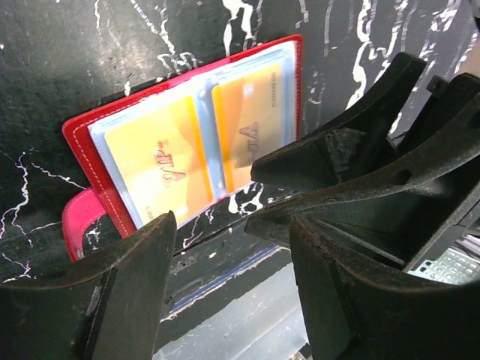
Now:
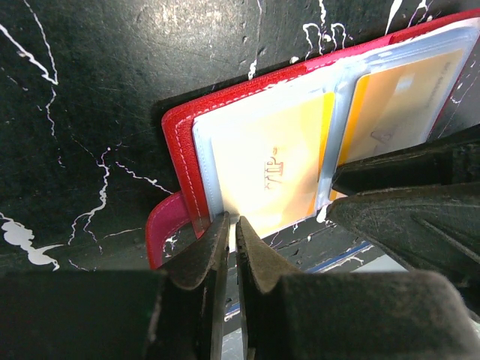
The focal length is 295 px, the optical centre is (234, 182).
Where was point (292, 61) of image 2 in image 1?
[157, 80]
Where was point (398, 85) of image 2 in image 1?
[244, 92]
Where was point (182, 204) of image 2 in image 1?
[95, 198]
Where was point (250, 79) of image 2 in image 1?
[127, 95]
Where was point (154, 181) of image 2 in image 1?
[67, 179]
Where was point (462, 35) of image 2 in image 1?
[283, 53]
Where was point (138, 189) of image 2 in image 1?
[55, 186]
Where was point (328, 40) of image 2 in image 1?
[182, 64]
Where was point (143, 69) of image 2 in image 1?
[41, 92]
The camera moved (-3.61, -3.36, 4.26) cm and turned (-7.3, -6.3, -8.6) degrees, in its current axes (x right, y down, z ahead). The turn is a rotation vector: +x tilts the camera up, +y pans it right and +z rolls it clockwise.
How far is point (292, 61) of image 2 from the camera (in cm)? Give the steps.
Match in image 1: (157, 80)
Lens distortion: small
Without the rotation = (157, 80) rotated by (7.3, 6.3, 8.6) degrees = (207, 30)
Shift in x = 207 − 292 = -85 px
Pixels from centre = 207 − 234 = -27 px
Depth = (focal length × move right − pixels from centre × move ahead) / shift = (295 × (-3.61) − (-27) × 4.26) / (-85) = (-1064.95 − (-115.02)) / (-85) = -949.93 / (-85) = 11.2 cm
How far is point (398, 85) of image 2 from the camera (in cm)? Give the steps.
Match in image 1: (244, 92)
Lens distortion: small
Without the rotation = (244, 92) rotated by (7.3, 6.3, 8.6) degrees = (295, 53)
Shift in x = 295 − 398 = -103 px
Pixels from centre = 295 − 234 = 61 px
Depth = (focal length × move right − pixels from centre × move ahead) / shift = (295 × (-3.61) − 61 × 4.26) / (-103) = (-1064.95 − 259.86) / (-103) = -1324.81 / (-103) = 12.9 cm
